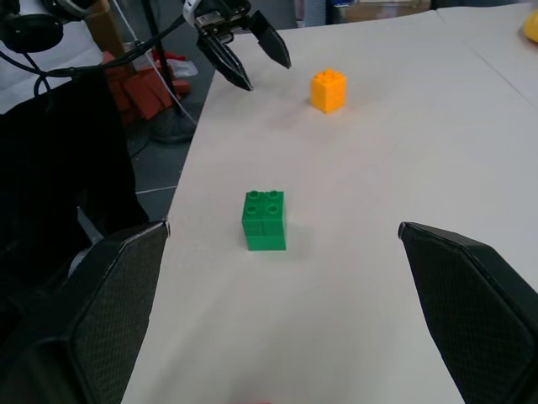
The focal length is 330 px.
Q: Determine whether the orange-yellow cube at <328, 84> is narrower than 8.3 centimeters.
A: Yes
Q: I'd like the distance from the camera to the orange-yellow cube at <328, 84>.
A: Roughly 37.9 centimeters
